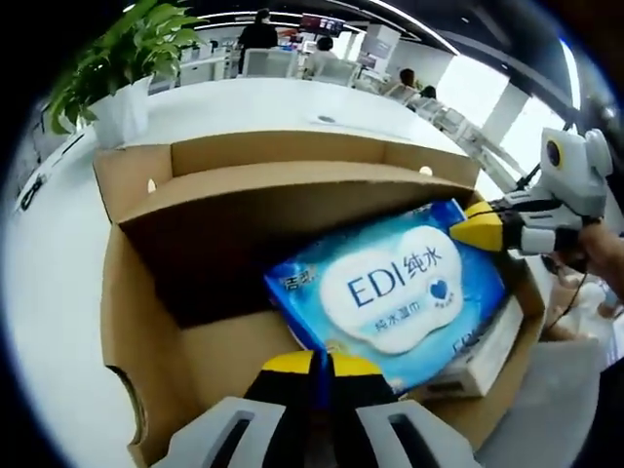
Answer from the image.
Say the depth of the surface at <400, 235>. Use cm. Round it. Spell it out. fourteen centimetres
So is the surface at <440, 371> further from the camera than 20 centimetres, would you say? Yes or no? no
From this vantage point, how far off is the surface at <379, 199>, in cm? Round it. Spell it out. thirteen centimetres
